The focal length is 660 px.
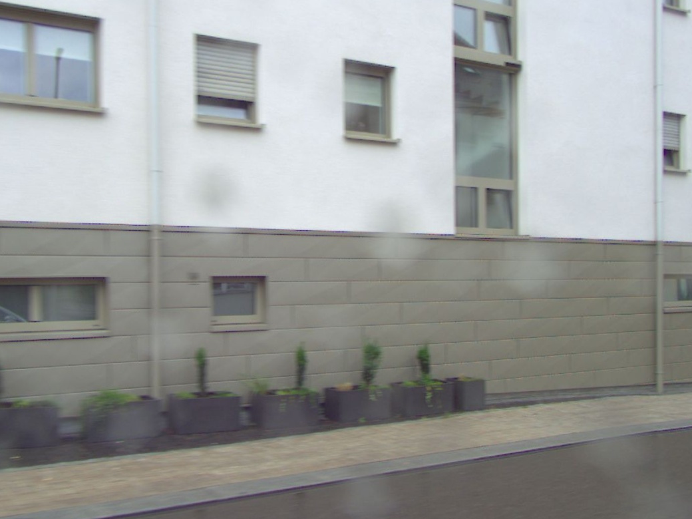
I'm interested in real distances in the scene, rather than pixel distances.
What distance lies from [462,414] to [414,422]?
98 cm

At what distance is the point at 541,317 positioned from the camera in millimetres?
11336

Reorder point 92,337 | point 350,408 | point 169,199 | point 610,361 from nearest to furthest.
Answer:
point 92,337, point 169,199, point 350,408, point 610,361

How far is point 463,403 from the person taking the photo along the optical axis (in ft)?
31.6

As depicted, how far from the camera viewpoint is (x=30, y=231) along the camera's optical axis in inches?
266

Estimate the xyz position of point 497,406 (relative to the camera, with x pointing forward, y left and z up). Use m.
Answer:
(9.55, -2.07, -1.99)

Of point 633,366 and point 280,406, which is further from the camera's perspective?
point 633,366

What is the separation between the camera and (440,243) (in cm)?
1011

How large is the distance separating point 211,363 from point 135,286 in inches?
53.3

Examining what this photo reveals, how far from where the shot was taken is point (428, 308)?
996cm

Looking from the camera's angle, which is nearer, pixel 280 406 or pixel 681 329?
pixel 280 406

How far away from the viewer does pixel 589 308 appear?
1208 cm

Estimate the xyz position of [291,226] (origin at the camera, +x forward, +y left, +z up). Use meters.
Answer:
(8.69, 0.73, 0.42)

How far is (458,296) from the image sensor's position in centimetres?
1030

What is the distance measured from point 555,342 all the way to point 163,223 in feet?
23.2

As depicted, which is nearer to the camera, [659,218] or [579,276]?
[579,276]

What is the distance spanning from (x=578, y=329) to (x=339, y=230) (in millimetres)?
5044

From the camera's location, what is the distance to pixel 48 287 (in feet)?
23.0

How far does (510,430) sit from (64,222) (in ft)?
18.6

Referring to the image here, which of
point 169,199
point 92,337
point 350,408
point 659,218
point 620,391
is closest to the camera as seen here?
point 92,337

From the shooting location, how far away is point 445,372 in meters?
9.77

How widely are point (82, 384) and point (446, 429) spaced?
14.0 ft

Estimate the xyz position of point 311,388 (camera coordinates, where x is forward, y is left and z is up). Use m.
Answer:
(8.10, 0.44, -1.53)
